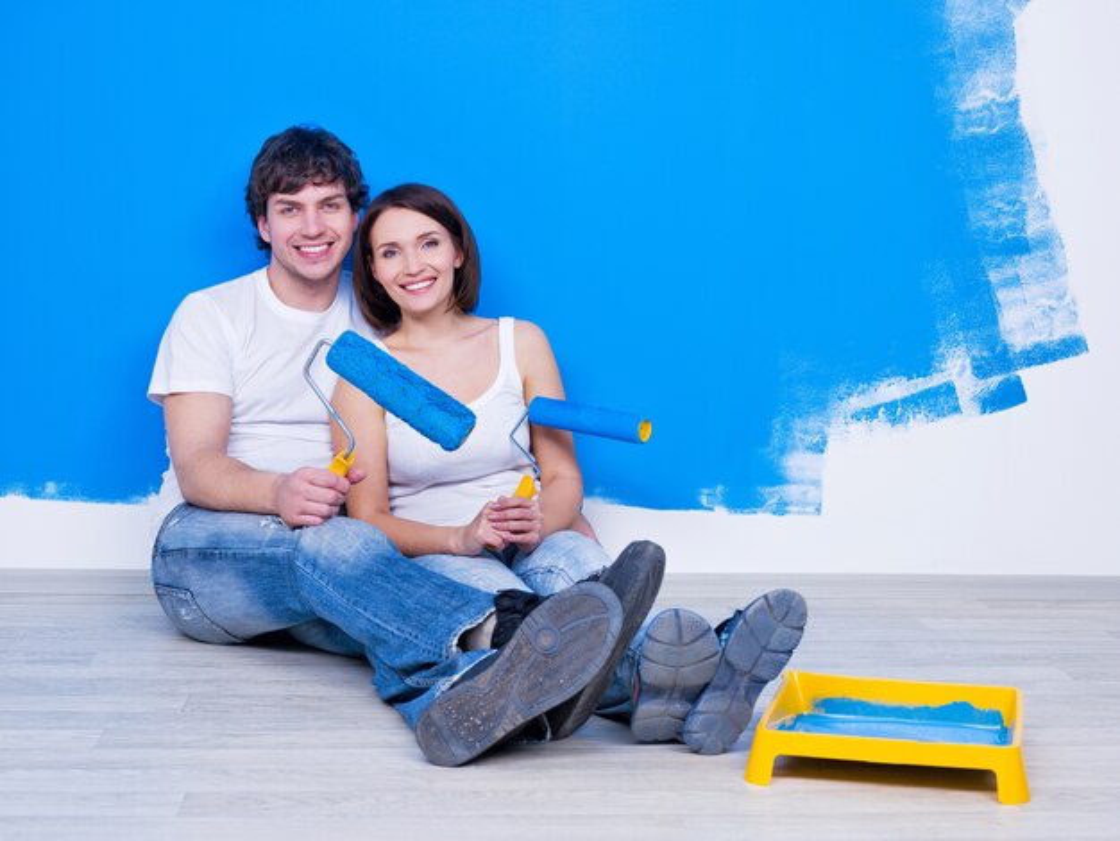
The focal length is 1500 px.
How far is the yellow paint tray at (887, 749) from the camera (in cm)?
178.1
